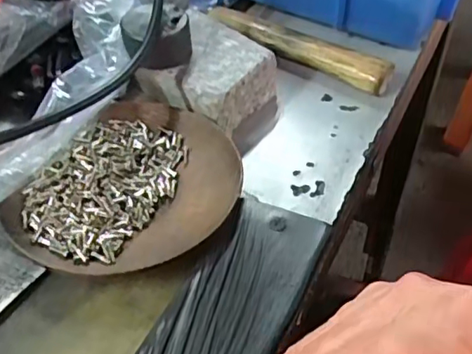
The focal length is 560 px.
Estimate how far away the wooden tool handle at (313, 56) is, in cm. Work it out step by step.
Edge pixels: (209, 13), (391, 76)
Actual span ≈ 12.7 cm
Apparent span = √((391 - 209)² + (76 - 13)²) = 193 px
Depth = focal length · actual span / apparent span = 560 · 12.7 / 193 = 36.8 cm
